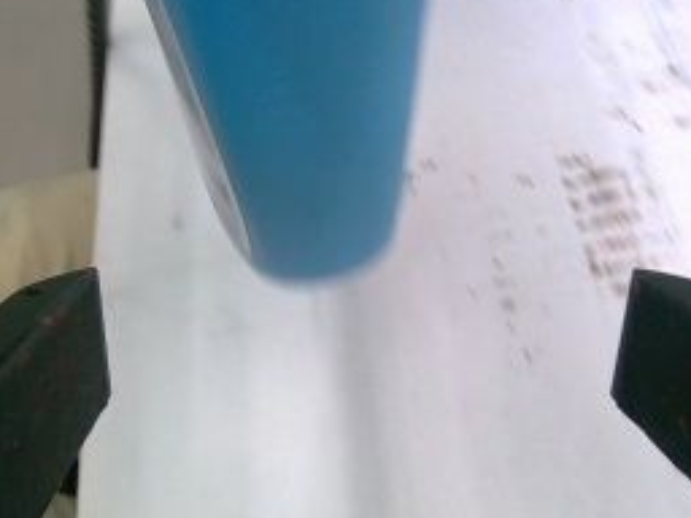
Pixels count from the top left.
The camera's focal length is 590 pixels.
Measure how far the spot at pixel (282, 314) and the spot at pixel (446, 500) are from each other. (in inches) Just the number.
3.9

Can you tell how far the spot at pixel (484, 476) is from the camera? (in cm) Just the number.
23.0

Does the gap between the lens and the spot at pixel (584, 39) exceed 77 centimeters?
No

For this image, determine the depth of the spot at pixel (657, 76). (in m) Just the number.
0.305

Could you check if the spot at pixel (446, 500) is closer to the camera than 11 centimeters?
No

